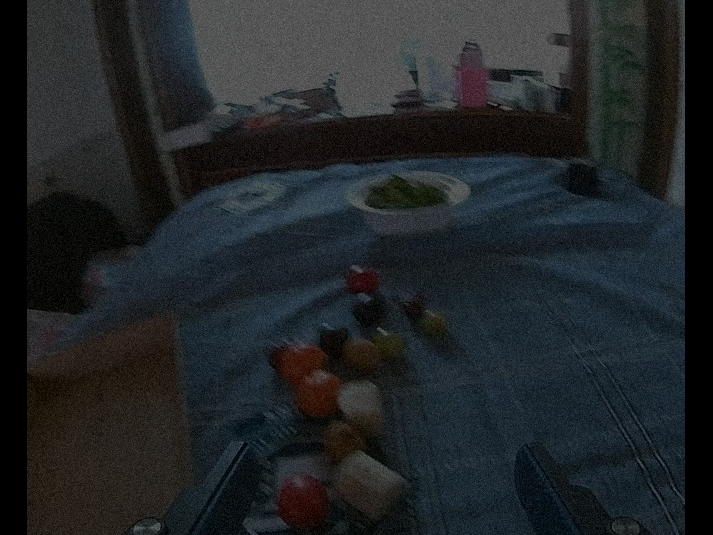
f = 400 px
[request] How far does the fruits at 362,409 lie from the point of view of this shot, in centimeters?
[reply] 24.4
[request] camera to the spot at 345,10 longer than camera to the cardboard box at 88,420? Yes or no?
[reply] Yes
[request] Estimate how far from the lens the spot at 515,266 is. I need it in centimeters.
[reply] 41.0
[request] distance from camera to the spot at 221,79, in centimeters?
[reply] 126.5
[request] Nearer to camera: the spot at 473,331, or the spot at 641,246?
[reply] spot at 473,331
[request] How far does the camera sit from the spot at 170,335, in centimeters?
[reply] 37.3
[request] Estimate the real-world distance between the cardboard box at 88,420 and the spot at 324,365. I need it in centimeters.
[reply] 23.1
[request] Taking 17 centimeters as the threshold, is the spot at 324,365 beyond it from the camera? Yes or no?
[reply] Yes
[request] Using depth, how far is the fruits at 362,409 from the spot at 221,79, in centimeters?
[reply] 137.3
